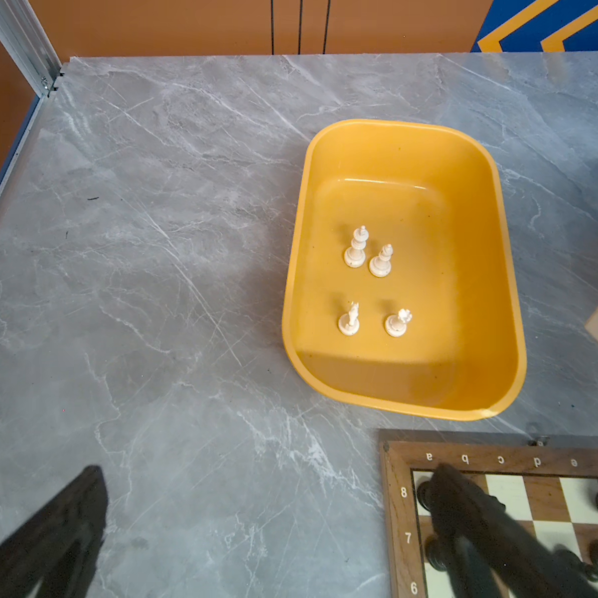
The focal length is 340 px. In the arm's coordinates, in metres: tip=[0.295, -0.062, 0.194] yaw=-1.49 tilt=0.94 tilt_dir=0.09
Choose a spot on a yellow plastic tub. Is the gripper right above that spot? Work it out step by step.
Yellow plastic tub: at (405, 179)
Going straight down, the gripper lands at: (270, 479)
Offset right in the picture: about 0.146 m
Offset up in the picture: about 0.261 m
Picture right, in the arm's axes = (cos(yaw), sin(yaw)) = (cos(-1.49), sin(-1.49)) = (0.081, -0.997)
Picture up, in the arm's axes = (-sin(yaw), cos(yaw)) = (0.997, 0.081)
Move = offset right * picture right + offset up * picture up = 0.146 * (0.081, -0.997) + 0.261 * (0.997, 0.081) = (0.272, -0.124) m
Goal = tip + move = (0.295, -0.062) + (0.272, -0.124) = (0.567, -0.186) m
Length of the move = sqrt(0.272^2 + (-0.124)^2) = 0.299 m
Lined up (within 0.02 m)? 0.299 >= 0.02, so no
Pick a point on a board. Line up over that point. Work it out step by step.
Board: at (545, 482)
Going straight down, the gripper lands at: (270, 479)
Offset right in the picture: about 0.194 m
Offset up in the picture: about -0.003 m
Picture right, in the arm's axes = (cos(yaw), sin(yaw)) = (cos(-1.49), sin(-1.49)) = (0.081, -0.997)
Picture up, in the arm's axes = (-sin(yaw), cos(yaw)) = (0.997, 0.081)
Move = offset right * picture right + offset up * picture up = 0.194 * (0.081, -0.997) + (-0.003) * (0.997, 0.081) = (0.013, -0.194) m
Goal = tip + move = (0.295, -0.062) + (0.013, -0.194) = (0.308, -0.256) m
Length of the move = sqrt(0.013^2 + (-0.194)^2) = 0.194 m
Already lined up (within 0.02 m)? 0.194 >= 0.02, so no
